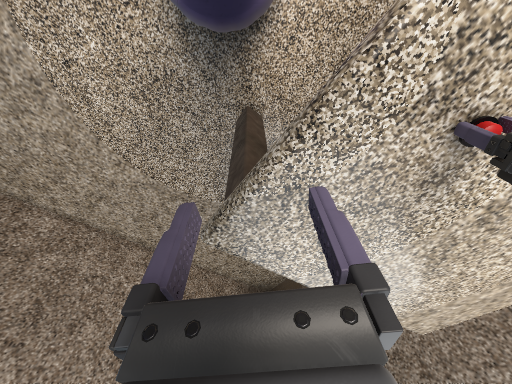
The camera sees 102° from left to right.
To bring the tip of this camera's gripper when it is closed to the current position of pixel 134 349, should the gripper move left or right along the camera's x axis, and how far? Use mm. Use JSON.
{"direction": "left", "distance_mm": 32}

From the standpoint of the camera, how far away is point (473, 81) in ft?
0.850

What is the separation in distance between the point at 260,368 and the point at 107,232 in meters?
1.843

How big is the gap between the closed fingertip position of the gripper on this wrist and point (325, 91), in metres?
0.225

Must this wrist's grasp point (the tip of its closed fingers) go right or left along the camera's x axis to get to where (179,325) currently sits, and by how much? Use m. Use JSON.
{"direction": "left", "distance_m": 0.021}

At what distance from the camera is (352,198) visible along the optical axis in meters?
0.369

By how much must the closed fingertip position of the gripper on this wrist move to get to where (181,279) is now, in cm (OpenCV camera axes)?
(-3.3, 3.3, -3.3)

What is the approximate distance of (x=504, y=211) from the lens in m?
0.398

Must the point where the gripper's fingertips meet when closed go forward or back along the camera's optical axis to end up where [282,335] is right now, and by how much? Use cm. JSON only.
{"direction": "back", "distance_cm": 7.4}

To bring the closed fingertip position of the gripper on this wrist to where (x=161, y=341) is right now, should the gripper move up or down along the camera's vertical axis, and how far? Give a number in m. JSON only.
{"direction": "down", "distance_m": 0.034}

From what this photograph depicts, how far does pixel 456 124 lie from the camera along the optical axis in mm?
292

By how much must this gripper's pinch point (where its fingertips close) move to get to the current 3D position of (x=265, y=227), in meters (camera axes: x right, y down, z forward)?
(0.021, 0.062, 0.278)

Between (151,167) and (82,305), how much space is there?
0.868 metres

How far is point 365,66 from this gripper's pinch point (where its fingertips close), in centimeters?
23.8

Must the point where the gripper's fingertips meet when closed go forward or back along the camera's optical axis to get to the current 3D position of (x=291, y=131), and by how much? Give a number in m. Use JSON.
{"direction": "forward", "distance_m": 0.176}

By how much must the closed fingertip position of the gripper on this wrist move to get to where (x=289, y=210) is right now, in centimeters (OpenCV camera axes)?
(6.4, 2.6, 25.2)

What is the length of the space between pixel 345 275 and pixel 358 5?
3.617 feet

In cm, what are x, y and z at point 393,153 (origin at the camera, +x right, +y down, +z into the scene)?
(21.0, -5.9, 31.7)

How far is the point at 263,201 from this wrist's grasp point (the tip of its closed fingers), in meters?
0.238

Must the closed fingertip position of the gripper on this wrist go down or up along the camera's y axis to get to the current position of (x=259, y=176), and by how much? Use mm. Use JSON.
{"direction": "up", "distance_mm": 33}
